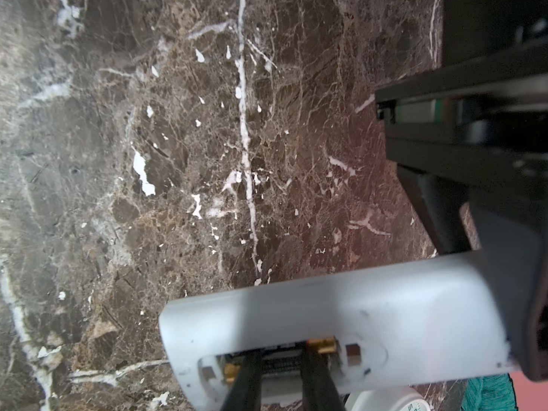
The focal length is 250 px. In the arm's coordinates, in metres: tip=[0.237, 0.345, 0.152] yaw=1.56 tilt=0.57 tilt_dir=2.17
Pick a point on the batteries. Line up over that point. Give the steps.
Batteries: pixel (282, 365)
Going straight down, the gripper lands at: (278, 367)
Error right in the image ~ 0.001 m
Error up in the image ~ 0.001 m
Image right, in the arm's axes = (cos(yaw), sin(yaw)) = (cos(1.56), sin(1.56)) = (0.011, 1.000)
Image up, in the arm's axes = (-sin(yaw), cos(yaw)) = (-1.000, 0.011)
Move = error right * image right + error up * image up = 0.001 * (0.011, 1.000) + 0.001 * (-1.000, 0.011) = (-0.001, 0.001) m
New position = tip + move = (0.237, 0.345) + (-0.001, 0.001) = (0.236, 0.346) m
Distance to move = sqrt((-0.001)**2 + 0.001**2) = 0.001 m
Lined up before moving (within 0.02 m)? 0.001 < 0.02, so yes
